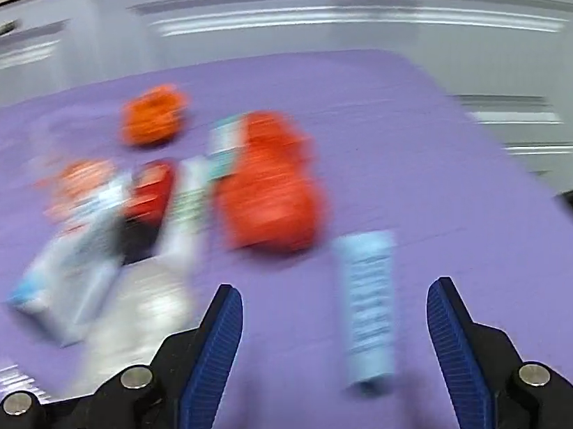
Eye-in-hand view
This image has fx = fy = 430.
the light blue tube at [367, 312] breadth: 2.3 centimetres
the light blue tube at [367, 312] depth value: 17.1 centimetres
the smaller orange scrap at [154, 117] distance to camera: 29.1 centimetres
distance from camera to the crumpled orange bag at [269, 200]: 19.7 centimetres
